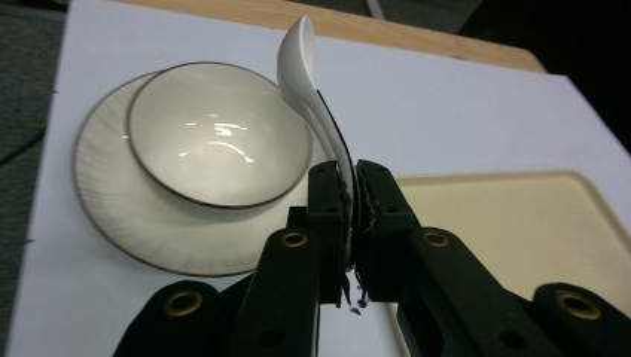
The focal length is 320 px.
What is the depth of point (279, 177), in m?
0.24
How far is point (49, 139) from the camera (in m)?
0.24
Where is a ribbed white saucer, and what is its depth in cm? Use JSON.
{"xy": [112, 197], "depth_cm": 21.7}
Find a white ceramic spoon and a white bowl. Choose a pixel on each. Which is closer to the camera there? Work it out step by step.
White ceramic spoon: pixel (310, 89), depth ≈ 11.2 cm
White bowl: pixel (216, 134), depth ≈ 25.7 cm
Compare the depths: 11.2 < 25.7
Answer: white ceramic spoon
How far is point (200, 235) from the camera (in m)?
0.22
